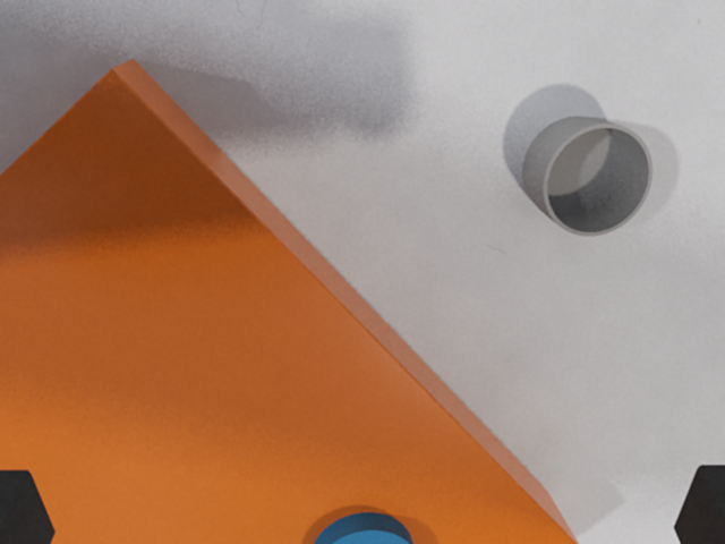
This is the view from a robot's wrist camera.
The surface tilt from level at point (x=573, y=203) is 0 degrees.
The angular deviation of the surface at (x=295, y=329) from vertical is 90 degrees.
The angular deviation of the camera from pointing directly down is 23 degrees.
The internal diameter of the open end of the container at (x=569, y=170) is 3 cm.
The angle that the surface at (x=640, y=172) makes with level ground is 89 degrees.
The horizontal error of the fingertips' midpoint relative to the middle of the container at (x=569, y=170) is 9 cm.
